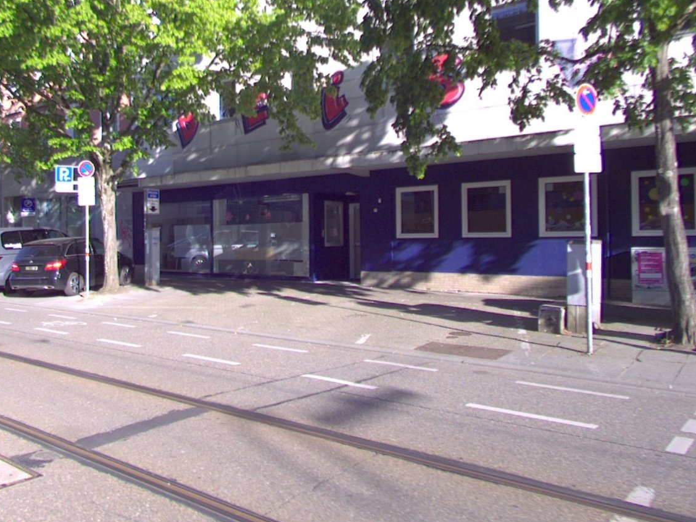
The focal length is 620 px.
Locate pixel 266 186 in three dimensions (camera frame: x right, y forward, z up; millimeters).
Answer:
(-2535, 18787, 2235)

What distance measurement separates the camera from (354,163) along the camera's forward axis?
1515cm

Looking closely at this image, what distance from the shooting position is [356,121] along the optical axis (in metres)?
16.9

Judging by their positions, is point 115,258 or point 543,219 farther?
point 115,258

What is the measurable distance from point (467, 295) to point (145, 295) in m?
8.44

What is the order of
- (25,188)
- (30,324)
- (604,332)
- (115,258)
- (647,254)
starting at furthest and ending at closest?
(25,188)
(115,258)
(647,254)
(30,324)
(604,332)

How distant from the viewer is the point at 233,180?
17426 mm

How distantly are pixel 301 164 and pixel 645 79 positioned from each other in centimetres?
806

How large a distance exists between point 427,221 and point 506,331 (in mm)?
8224

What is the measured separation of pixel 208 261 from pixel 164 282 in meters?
1.73

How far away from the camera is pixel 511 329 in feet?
34.1

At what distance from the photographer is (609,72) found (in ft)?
29.9

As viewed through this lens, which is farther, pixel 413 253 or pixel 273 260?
pixel 273 260

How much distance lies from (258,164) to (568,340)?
1181cm

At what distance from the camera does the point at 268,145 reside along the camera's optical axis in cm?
1863

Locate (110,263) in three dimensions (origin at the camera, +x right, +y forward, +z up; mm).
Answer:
(-6337, 15784, -94)

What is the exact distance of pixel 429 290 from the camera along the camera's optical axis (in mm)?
15936

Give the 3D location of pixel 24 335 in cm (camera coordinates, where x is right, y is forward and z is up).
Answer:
(-549, 991, -124)

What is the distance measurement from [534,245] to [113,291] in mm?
10511

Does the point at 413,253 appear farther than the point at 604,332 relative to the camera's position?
Yes

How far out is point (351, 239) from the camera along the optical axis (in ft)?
63.2

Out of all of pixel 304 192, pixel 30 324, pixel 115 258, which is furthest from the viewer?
pixel 304 192

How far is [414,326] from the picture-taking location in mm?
11033
